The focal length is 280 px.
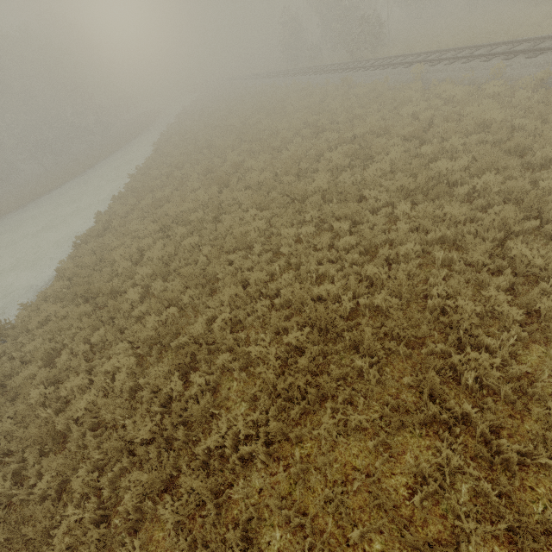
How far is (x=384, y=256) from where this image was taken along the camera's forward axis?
21.8 feet

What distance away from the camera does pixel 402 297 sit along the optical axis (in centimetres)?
575

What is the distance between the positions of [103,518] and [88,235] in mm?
13371

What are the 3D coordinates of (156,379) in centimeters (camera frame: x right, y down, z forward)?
(-246, 212, 568)

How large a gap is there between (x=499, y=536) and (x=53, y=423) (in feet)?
26.2

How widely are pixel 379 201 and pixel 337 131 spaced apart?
733 centimetres

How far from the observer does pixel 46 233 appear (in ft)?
65.4

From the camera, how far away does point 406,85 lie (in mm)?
14367

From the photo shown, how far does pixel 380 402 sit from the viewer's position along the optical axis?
15.2 feet

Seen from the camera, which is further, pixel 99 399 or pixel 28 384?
pixel 28 384

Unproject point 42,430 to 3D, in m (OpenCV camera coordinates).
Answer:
(-4.95, 3.28, 5.86)

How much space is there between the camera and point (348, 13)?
2697 centimetres

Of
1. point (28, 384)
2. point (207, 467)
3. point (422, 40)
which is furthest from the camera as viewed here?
point (422, 40)

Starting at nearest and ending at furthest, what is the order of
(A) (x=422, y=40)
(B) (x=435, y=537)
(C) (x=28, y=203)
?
(B) (x=435, y=537) → (A) (x=422, y=40) → (C) (x=28, y=203)

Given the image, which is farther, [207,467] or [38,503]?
[38,503]

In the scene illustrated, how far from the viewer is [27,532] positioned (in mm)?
4422

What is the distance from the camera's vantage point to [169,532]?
419 cm

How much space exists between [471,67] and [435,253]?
13163 mm

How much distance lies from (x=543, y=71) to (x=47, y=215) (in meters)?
32.3

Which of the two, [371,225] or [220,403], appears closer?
[220,403]

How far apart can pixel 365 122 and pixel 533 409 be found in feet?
43.9
